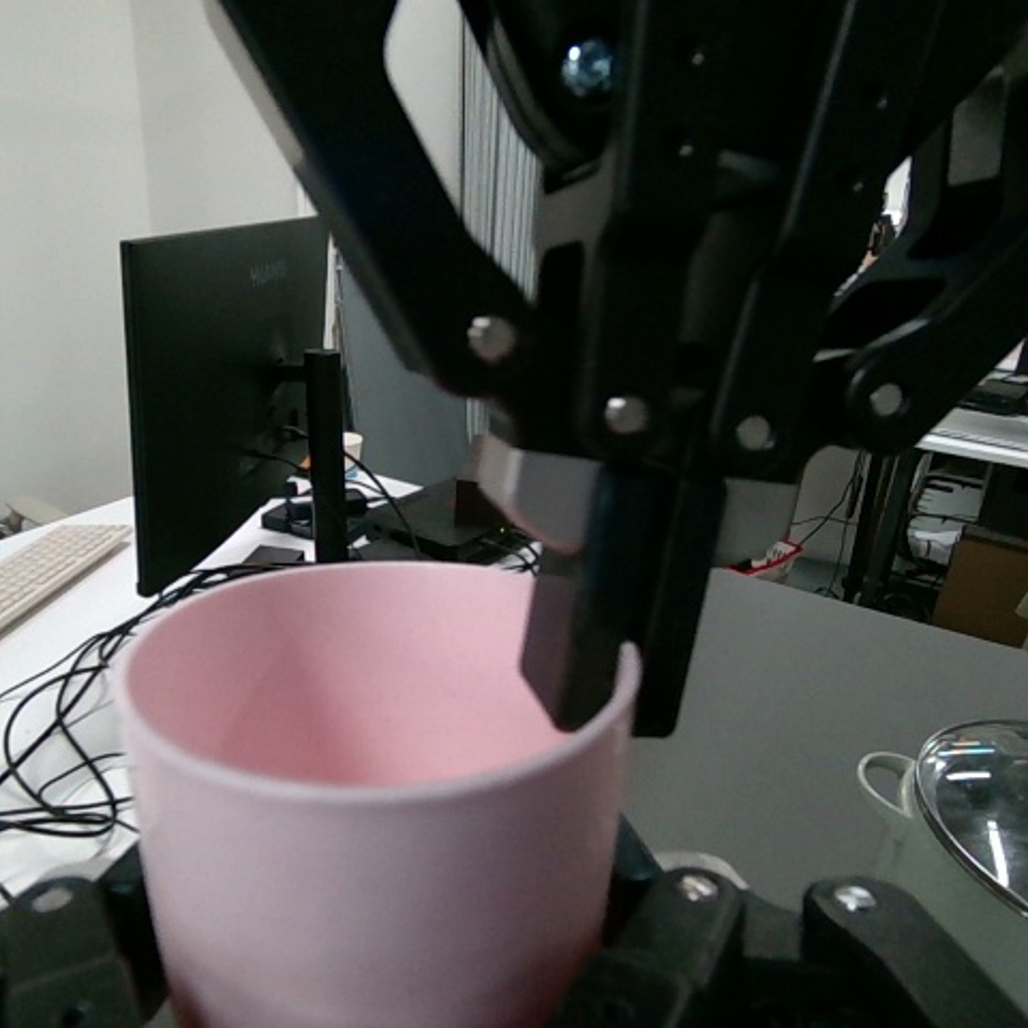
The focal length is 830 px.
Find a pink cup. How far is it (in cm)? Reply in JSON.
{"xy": [378, 840], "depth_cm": 8.2}
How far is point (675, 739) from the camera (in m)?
0.83
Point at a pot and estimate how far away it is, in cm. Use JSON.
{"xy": [1011, 812], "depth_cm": 53.7}
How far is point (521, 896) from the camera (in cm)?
9.1
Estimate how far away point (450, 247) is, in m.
0.11
